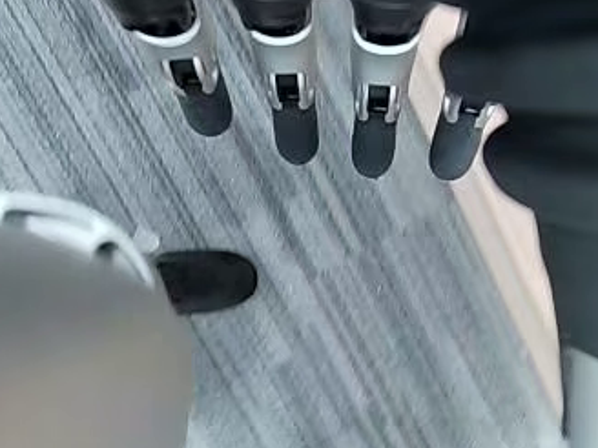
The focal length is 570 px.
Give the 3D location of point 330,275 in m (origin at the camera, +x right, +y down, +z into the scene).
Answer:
(0.036, 0.058, 0.632)

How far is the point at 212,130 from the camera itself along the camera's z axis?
7.03 inches

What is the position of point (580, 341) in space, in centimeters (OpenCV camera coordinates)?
(3.5, 1.4, 6.8)

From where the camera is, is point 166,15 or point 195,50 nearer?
point 166,15

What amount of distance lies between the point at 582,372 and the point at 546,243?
0.018 meters

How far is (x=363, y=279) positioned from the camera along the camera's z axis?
638mm

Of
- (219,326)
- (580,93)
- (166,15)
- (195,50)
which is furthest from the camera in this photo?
(219,326)

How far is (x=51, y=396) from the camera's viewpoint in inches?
5.33

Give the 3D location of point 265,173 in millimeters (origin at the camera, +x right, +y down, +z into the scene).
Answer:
(-35, -52, 631)

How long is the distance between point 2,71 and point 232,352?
1.138ft

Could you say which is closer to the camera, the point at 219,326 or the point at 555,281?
the point at 555,281

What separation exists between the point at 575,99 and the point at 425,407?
24.83 inches

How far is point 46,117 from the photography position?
1.959 feet

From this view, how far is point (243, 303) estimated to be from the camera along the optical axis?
610 millimetres

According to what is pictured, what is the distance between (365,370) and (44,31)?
18.48 inches

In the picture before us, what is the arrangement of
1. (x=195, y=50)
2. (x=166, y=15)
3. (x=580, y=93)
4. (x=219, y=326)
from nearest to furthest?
(x=580, y=93) < (x=166, y=15) < (x=195, y=50) < (x=219, y=326)

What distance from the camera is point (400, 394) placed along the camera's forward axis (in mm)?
629

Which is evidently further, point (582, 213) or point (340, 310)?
point (340, 310)

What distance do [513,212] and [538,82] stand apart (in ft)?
1.913

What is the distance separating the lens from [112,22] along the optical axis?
0.618 meters

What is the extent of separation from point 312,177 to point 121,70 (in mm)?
217

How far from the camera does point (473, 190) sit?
630 mm

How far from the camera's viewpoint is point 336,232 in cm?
63.9
